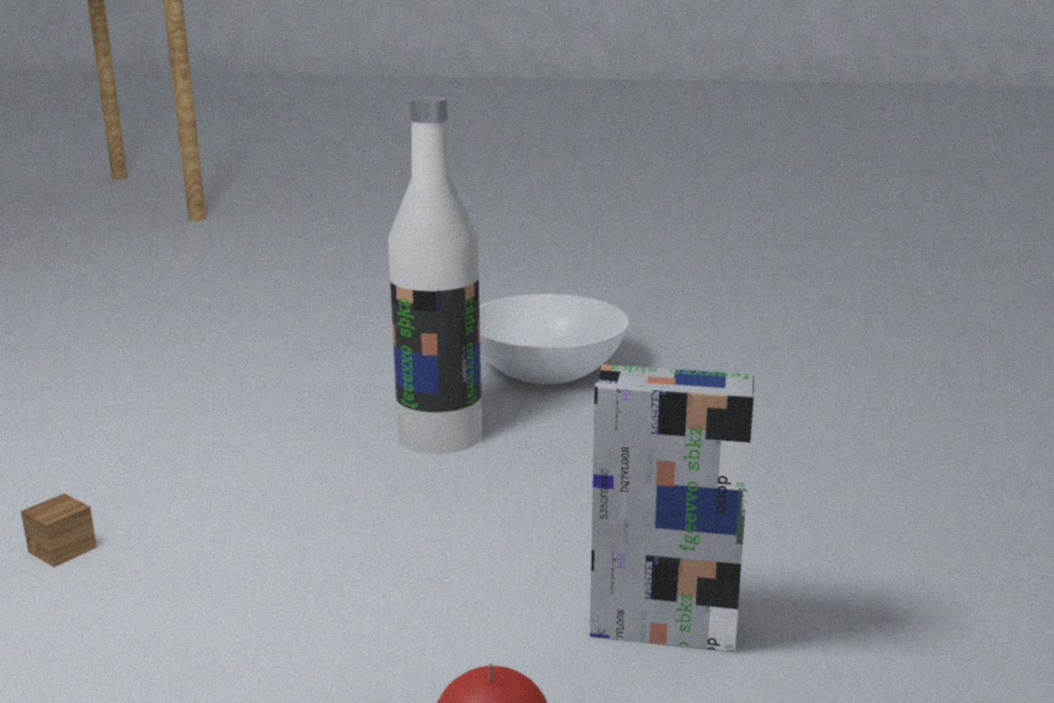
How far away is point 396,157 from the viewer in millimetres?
2218

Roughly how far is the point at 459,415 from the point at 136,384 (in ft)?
1.217

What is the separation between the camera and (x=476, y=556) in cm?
82.2

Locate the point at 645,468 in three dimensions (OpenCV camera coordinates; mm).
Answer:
(72, 71, 678)

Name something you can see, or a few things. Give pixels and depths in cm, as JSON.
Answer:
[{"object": "bottle", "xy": [435, 298], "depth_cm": 92.9}, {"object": "cube", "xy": [58, 529], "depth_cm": 80.7}]

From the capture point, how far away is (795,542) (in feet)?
2.755

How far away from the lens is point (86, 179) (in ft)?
6.682

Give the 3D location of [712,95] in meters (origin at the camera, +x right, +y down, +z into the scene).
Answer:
(0.497, -0.686, 2.998)

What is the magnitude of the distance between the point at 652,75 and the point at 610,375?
2747mm

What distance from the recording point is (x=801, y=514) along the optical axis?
2.881 ft

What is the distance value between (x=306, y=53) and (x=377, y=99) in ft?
1.934

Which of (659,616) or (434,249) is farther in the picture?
(434,249)

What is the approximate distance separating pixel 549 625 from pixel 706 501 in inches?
5.69

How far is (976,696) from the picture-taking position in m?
0.672

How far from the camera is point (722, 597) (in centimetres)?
69.9

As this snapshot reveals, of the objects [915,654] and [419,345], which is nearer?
[915,654]

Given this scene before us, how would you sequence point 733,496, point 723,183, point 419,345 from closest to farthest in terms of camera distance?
1. point 733,496
2. point 419,345
3. point 723,183

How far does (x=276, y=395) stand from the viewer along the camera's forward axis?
1.104m
